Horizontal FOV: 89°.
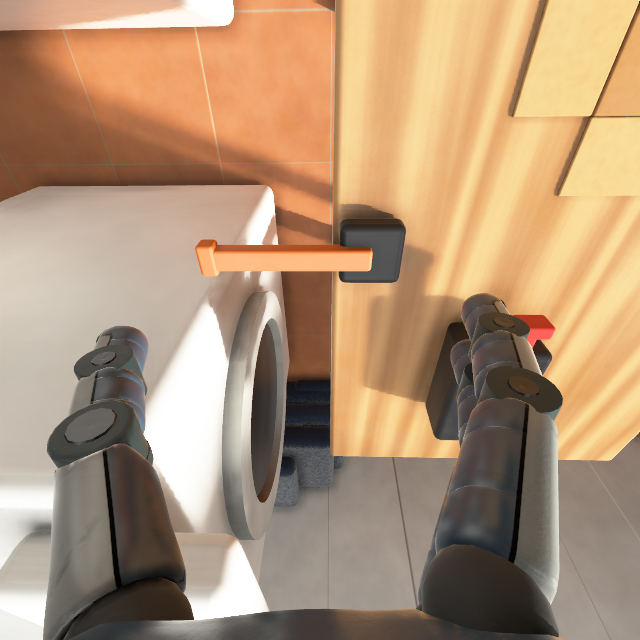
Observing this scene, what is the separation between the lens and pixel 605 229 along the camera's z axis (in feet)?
0.836

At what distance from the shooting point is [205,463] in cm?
41.5

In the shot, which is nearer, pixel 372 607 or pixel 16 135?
pixel 16 135

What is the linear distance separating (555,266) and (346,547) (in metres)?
1.332

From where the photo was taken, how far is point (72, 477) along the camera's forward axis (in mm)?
62

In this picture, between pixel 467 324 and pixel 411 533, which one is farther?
pixel 411 533

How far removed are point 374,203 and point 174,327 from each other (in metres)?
0.282

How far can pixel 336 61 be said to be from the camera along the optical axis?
0.650 ft

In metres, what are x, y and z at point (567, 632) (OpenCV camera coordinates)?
(0.798, 1.008, 1.043)

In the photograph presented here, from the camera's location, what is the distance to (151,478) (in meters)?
0.067

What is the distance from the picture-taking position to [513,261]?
27.4cm

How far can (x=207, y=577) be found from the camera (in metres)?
0.231

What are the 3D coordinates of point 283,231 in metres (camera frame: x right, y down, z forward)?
(-0.112, -0.272, 0.994)

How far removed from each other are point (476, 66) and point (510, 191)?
0.283 feet

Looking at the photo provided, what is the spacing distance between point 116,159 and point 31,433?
86.1 centimetres

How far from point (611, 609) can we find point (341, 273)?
5.315ft

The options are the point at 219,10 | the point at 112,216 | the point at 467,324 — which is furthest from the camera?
the point at 112,216

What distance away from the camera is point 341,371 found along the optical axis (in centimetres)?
36.0

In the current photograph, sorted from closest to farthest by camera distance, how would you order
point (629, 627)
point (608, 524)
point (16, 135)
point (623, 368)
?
point (623, 368) < point (16, 135) < point (629, 627) < point (608, 524)

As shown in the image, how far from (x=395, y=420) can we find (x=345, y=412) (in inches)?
2.60

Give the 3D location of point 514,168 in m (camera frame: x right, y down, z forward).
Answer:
(0.138, -0.108, 0.230)

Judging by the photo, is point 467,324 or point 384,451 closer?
point 467,324

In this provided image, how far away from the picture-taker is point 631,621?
1062 mm
